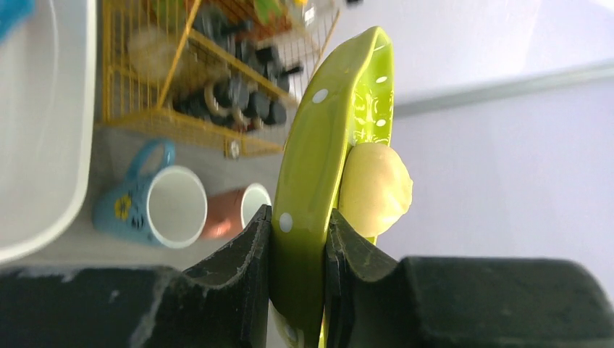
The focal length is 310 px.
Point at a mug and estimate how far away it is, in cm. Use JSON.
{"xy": [141, 210], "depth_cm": 28.8}
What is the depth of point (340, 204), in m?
0.17
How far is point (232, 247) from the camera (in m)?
0.09
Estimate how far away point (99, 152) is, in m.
0.36
